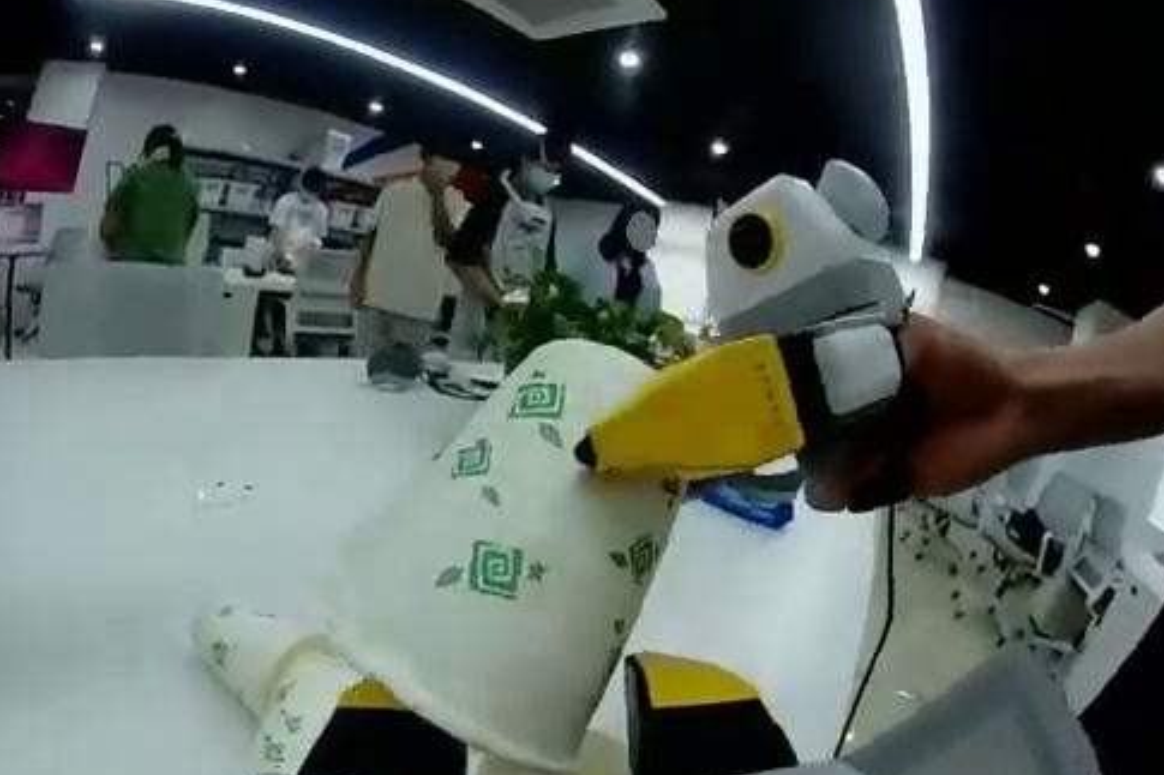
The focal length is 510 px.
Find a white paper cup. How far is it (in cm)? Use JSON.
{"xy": [243, 644], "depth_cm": 23.5}
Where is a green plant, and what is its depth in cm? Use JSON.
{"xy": [553, 313], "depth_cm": 81.9}
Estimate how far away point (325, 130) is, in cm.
422.8
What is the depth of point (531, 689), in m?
0.079
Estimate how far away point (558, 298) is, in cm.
85.8
